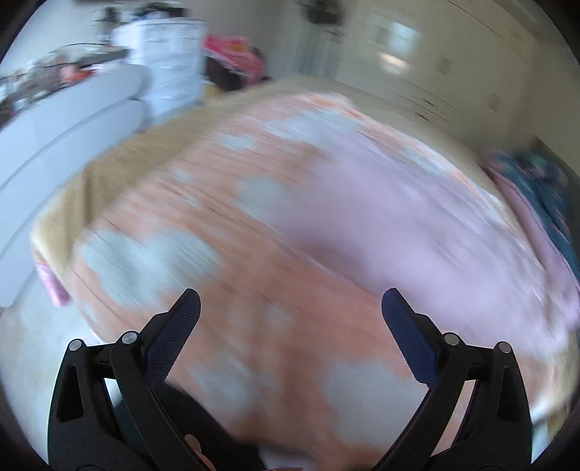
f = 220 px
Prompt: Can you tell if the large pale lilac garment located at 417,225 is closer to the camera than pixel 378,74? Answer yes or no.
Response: yes

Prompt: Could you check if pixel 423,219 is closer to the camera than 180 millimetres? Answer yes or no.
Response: no

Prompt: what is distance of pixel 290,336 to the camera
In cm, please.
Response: Somewhere near 17.2 centimetres.

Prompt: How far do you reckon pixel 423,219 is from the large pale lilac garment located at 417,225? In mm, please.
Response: Somewhere around 29 millimetres.

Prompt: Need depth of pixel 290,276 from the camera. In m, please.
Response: 0.212 metres from the camera.

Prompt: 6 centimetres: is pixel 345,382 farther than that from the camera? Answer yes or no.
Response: yes

